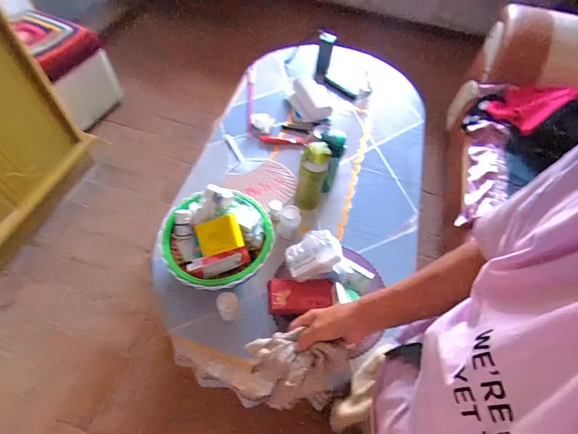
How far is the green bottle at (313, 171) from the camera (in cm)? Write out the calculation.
Edge pixels: (320, 141), (304, 210)
Actual size ≈ 18.6 cm
Size in pixels = √((320 − 304)² + (210 − 141)²) = 71 px
Focal length ≈ 330 px
Depth = focal length × actual size ÷ size in pixels = 330 × 18.6 ÷ 71 = 86.5 cm
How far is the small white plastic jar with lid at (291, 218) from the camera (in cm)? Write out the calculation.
Edge pixels: (292, 204), (292, 228)
Actual size ≈ 6.0 cm
Size in pixels = 228 − 204 = 24 px
Depth = focal length × actual size ÷ size in pixels = 330 × 6.0 ÷ 24 = 82.5 cm
